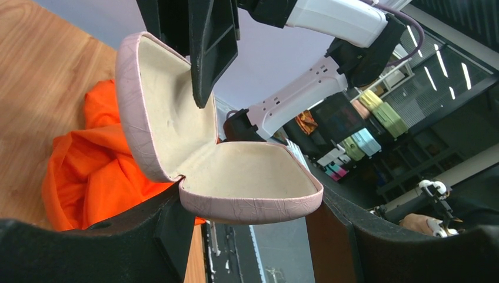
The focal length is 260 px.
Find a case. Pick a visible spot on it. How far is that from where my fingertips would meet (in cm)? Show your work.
Where the fingertips would meet: at (252, 175), depth ≈ 14.9 cm
Case: at (246, 185), depth ≈ 10.8 cm
Forward = object depth - fingertip depth = 10.8 - 14.9 = -4.1 cm
Right of the fingertips ≈ -0.2 cm
Down from the fingertips ≈ -0.1 cm
Distance = √(forward² + right² + down²) = √((-4.1)² + (-0.2)² + (-0.1)²) = 4.1 cm
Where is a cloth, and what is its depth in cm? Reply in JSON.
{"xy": [97, 185], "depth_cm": 31.4}
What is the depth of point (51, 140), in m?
0.351
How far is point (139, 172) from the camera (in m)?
0.373
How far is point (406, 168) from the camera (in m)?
3.876
